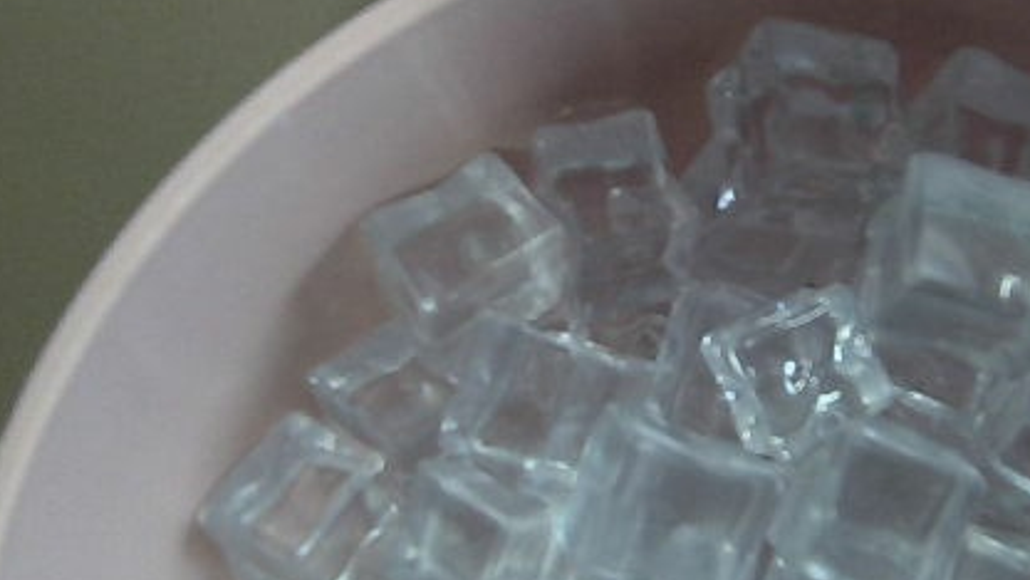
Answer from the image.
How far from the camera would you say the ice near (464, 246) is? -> ~0.170 meters
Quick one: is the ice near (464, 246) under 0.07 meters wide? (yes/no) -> Yes
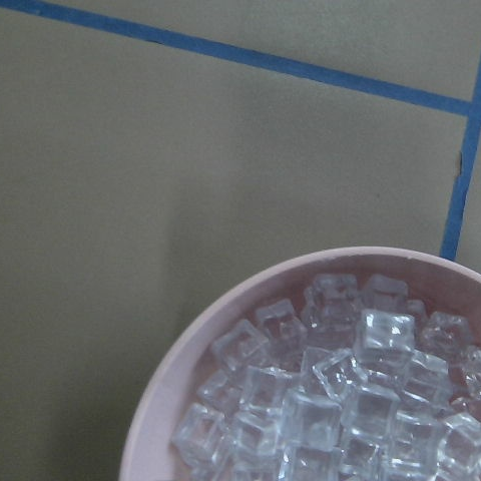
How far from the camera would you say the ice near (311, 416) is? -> ~0.225 meters
